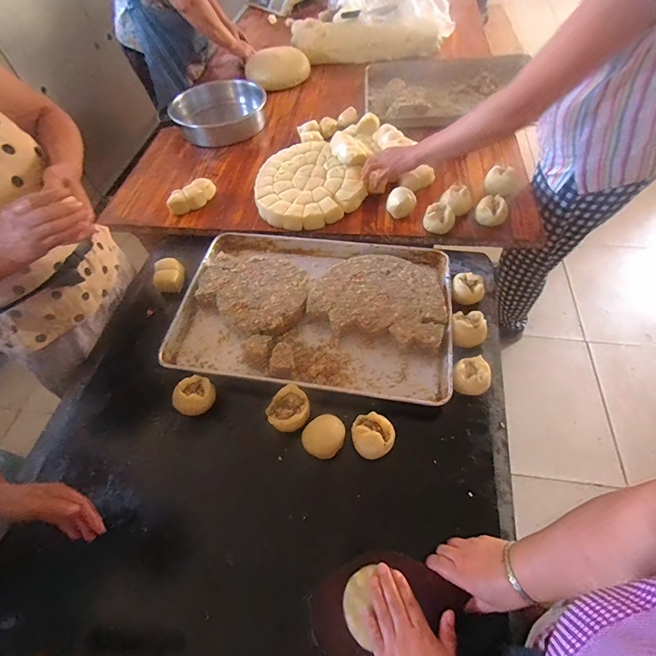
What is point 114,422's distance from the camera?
74.4 centimetres

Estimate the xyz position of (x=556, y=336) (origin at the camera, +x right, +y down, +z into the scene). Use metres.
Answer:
(1.011, 0.038, 1.575)

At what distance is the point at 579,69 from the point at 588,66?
0.013 m

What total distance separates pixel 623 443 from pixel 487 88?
1417mm

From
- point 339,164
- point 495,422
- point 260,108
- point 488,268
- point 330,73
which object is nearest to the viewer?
point 495,422

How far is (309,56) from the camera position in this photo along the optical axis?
1491 mm

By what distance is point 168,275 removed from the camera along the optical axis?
2.889ft

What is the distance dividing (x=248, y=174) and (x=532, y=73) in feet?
2.530

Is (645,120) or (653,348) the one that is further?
(653,348)

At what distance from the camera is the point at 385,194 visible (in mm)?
988

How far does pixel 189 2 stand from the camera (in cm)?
123.1

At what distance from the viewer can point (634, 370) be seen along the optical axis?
4.856 feet

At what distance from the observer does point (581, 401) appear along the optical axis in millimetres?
1442

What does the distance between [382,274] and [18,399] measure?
1774 millimetres

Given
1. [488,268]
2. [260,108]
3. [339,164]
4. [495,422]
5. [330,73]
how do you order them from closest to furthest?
1. [495,422]
2. [488,268]
3. [339,164]
4. [260,108]
5. [330,73]

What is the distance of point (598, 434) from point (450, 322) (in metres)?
1.085

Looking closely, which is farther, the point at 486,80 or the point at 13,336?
the point at 486,80

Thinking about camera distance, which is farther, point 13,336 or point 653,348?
point 653,348

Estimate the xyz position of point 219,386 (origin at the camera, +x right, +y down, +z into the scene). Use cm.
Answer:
(-23.4, 12.6, 76.9)

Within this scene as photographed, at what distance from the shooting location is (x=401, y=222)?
93.7 centimetres

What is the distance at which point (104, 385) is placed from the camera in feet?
2.497

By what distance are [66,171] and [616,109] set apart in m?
1.031

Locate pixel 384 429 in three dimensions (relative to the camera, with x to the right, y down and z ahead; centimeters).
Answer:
(10.1, 18.1, 63.7)
